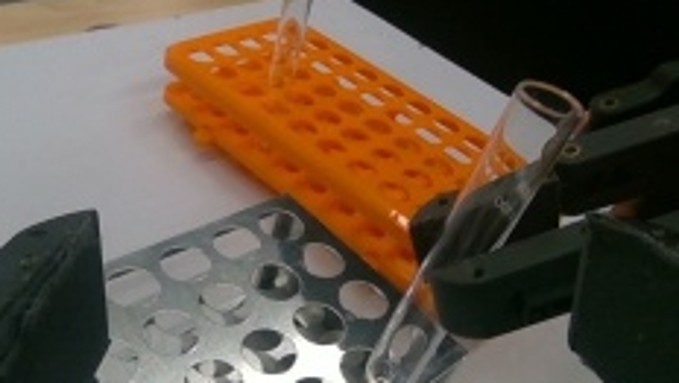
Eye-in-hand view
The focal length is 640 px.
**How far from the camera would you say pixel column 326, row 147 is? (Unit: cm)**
36.5

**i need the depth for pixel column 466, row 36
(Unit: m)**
1.243

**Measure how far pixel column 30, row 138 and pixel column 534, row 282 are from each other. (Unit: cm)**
32.4

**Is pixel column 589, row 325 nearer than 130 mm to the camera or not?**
yes

